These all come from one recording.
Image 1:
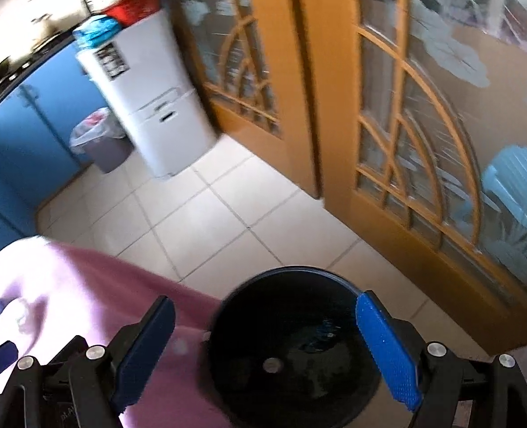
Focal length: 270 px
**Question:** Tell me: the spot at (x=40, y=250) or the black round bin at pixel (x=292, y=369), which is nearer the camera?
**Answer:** The spot at (x=40, y=250)

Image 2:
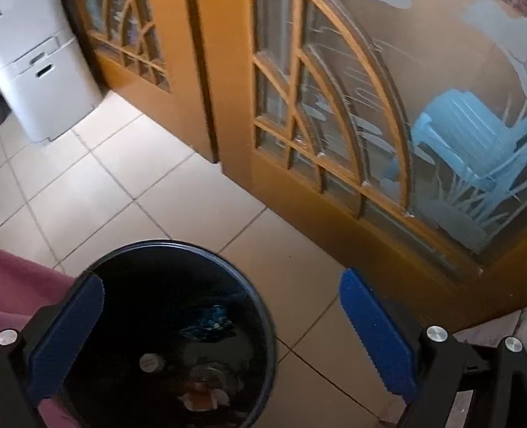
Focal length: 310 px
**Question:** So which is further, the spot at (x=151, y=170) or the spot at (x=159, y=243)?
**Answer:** The spot at (x=151, y=170)

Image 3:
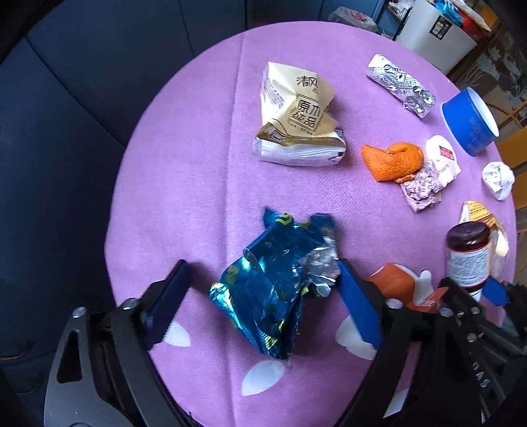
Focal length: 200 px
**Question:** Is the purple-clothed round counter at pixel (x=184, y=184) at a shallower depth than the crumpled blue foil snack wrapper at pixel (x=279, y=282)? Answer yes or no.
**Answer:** No

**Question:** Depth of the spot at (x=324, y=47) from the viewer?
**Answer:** About 6.5 inches

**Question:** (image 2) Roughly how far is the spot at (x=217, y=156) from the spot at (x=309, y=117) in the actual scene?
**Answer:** About 16.7 inches

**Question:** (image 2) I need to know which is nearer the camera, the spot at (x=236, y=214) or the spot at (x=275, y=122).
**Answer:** The spot at (x=275, y=122)

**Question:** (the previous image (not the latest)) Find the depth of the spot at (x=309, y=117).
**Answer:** About 20.3 inches

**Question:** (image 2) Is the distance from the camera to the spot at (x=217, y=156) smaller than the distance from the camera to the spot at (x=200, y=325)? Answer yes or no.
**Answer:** No

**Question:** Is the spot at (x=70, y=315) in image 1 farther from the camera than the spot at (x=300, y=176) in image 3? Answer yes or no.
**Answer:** Yes

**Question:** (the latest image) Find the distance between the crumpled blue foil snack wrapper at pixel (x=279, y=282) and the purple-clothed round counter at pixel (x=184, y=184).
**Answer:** About 3.5 inches

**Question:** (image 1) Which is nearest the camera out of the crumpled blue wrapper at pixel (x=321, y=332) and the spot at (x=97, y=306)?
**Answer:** The spot at (x=97, y=306)

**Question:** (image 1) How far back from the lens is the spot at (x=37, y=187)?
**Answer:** About 49.7 inches

